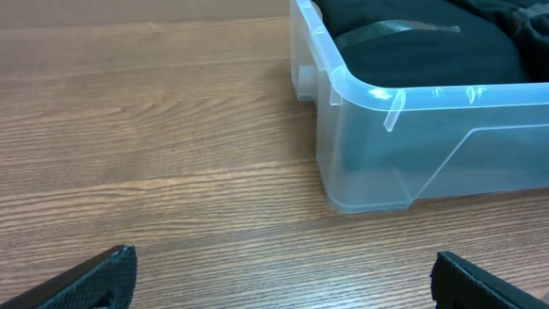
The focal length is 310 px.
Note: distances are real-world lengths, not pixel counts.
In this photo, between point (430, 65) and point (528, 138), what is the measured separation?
0.286ft

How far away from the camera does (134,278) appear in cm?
9.8

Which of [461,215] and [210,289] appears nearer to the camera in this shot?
[210,289]

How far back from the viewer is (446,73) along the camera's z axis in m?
0.209

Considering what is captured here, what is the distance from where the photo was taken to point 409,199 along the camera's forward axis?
10.17 inches

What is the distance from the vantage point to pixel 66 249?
242 millimetres

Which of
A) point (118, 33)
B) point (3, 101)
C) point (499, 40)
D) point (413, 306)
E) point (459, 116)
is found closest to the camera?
point (459, 116)

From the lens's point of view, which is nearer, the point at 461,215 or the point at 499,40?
the point at 499,40

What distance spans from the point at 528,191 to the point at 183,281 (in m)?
0.325

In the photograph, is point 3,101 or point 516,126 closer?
point 516,126

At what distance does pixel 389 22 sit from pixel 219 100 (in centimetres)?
21.8

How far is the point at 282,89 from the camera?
0.405 m

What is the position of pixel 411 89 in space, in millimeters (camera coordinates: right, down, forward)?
(76, -36, 165)

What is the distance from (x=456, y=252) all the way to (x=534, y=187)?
0.396 ft

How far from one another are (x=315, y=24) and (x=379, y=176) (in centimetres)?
12.5

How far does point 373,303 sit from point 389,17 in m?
0.222

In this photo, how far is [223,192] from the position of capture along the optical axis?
11.15 inches

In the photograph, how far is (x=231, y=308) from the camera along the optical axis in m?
0.212

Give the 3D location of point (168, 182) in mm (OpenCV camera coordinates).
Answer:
(-100, 26, 291)

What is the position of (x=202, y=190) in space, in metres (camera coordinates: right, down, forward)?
(-0.066, 0.033, 0.284)

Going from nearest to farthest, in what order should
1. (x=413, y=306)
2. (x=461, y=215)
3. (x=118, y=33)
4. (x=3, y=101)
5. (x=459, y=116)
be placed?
1. (x=459, y=116)
2. (x=413, y=306)
3. (x=461, y=215)
4. (x=3, y=101)
5. (x=118, y=33)

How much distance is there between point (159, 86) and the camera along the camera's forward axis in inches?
15.93

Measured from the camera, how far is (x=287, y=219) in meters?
0.263
